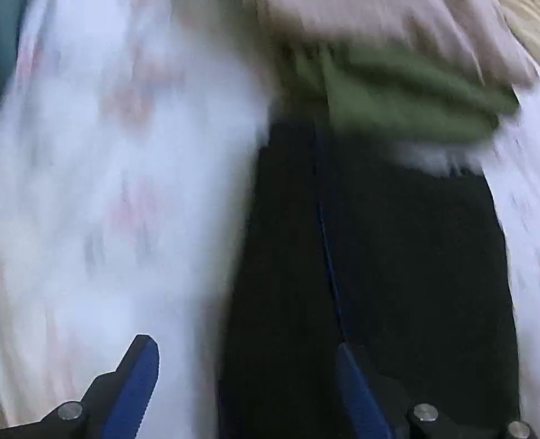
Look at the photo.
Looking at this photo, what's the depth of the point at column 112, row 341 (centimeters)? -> 14 cm
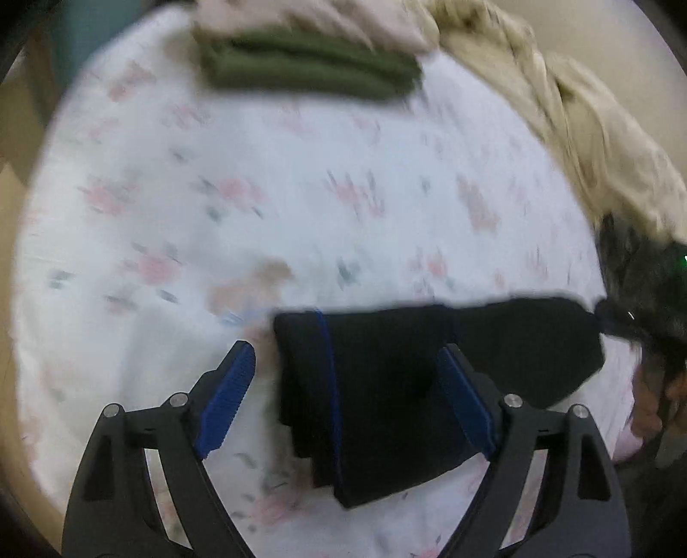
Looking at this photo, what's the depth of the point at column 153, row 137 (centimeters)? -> 15 cm
